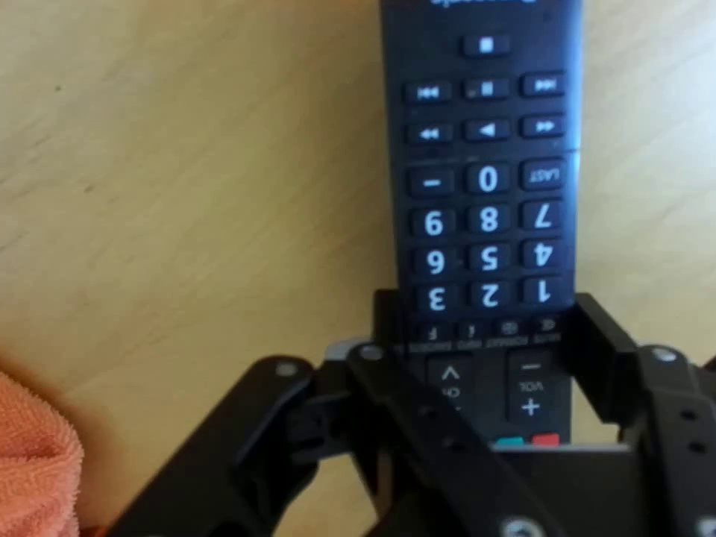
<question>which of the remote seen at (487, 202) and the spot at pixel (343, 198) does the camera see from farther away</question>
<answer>The spot at pixel (343, 198).</answer>
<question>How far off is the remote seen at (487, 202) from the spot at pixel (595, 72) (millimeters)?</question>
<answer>About 62 mm.</answer>
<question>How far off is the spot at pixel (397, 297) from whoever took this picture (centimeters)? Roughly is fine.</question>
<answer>About 15 cm.</answer>
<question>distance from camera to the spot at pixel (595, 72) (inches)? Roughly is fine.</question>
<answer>About 6 in.</answer>
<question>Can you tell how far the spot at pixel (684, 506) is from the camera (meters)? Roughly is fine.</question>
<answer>About 0.07 m.</answer>
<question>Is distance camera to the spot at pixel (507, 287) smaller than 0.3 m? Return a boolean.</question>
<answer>True</answer>
